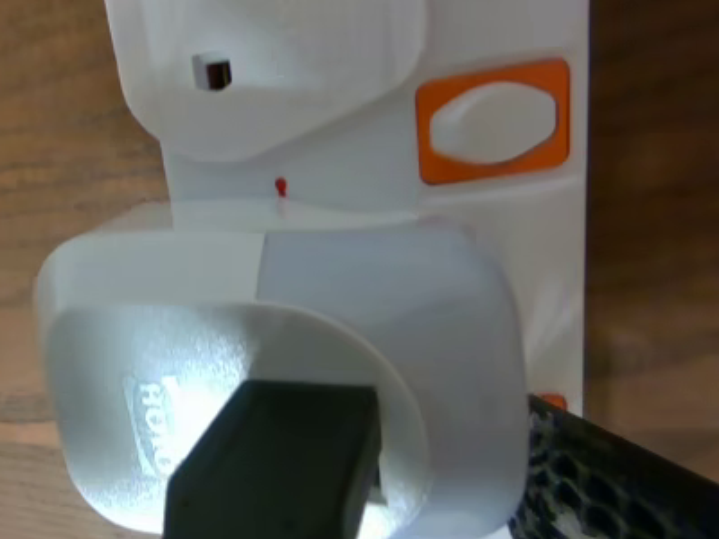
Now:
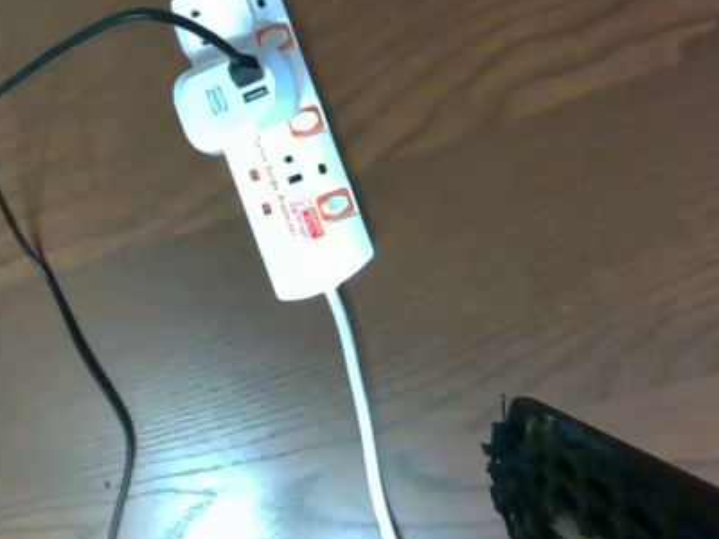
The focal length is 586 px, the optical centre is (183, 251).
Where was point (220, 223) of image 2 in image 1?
hidden
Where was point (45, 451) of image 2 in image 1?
out of view
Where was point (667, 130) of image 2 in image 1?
out of view
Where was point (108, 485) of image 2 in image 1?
out of view
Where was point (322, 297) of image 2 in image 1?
out of view
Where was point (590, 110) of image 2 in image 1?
out of view
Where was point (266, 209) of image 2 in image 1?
out of view
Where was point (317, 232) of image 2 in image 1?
out of view
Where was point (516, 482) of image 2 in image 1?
on the gripper
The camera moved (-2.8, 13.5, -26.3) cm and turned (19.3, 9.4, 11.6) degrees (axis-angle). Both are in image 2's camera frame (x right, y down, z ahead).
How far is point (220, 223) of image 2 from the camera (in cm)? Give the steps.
Same point in image 1: hidden, so can't triangulate
Depth ≈ 39.4 cm
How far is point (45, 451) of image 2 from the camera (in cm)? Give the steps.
Same point in image 1: out of view, so can't triangulate
Depth ≈ 42.7 cm
